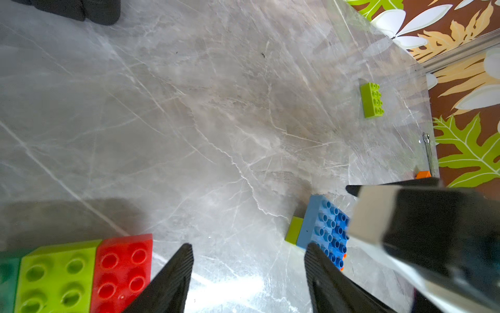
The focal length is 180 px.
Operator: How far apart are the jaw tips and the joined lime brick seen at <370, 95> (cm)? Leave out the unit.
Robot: 39
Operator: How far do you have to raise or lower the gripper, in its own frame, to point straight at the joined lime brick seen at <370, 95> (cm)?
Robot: up: 3
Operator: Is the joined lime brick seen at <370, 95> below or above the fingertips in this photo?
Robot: above
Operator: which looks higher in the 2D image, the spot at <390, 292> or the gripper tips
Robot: the gripper tips
